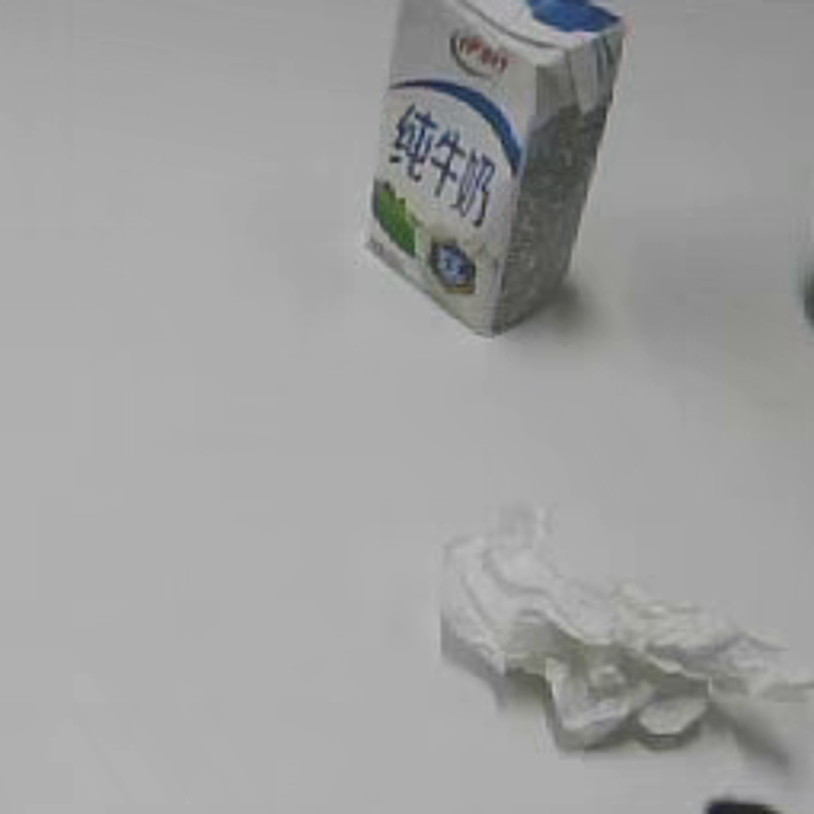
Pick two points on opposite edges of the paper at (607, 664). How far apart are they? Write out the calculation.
Physical size ≈ 4.3 cm
Opposite edges: (563, 743), (647, 596)
Apparent size = √((647 - 563)² + (743 - 596)²) = 169 px
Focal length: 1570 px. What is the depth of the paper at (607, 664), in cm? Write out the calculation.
Depth = focal length × physical size / apparent size = 1570 × 4.3 / 169 = 39.9 cm
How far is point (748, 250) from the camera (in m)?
0.56
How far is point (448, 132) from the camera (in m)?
0.48
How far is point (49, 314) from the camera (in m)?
0.51
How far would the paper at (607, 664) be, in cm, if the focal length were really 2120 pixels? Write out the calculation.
Depth = focal length × physical size / apparent size = 2120 × 4.3 / 169 = 53.9 cm
